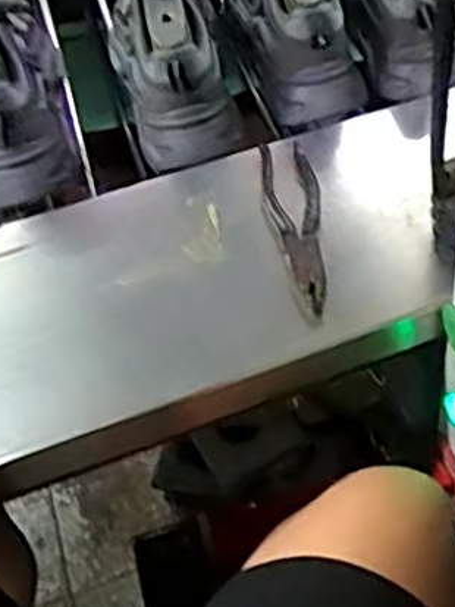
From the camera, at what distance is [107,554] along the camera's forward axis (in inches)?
57.60

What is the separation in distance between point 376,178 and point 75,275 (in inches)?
11.71

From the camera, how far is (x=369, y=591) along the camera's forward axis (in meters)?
0.64

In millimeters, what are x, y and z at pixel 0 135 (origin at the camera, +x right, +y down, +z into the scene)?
(-212, -159, 855)

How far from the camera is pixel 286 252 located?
0.79m

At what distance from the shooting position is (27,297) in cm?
80.6

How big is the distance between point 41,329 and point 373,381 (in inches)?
29.26

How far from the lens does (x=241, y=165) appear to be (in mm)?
865

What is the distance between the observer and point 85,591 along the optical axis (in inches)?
56.49

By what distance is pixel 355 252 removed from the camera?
79.1 centimetres

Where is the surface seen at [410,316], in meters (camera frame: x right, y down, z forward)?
(0.154, 0.011, 0.737)

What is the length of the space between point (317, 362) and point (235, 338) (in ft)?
0.23

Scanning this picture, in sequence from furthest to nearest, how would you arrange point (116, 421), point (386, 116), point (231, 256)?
point (386, 116) > point (231, 256) > point (116, 421)

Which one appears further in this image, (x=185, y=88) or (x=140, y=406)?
(x=185, y=88)

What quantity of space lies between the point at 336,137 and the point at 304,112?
46mm

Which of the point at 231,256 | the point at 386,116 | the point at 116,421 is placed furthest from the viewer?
the point at 386,116

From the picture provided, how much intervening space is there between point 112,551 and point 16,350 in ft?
2.54

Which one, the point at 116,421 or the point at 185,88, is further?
the point at 185,88

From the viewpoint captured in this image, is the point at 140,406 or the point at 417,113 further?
the point at 417,113

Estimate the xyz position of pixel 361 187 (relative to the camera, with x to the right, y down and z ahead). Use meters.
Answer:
(0.130, -0.113, 0.847)

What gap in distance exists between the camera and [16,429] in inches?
28.53

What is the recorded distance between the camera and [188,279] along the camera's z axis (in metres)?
0.79

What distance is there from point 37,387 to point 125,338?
79mm
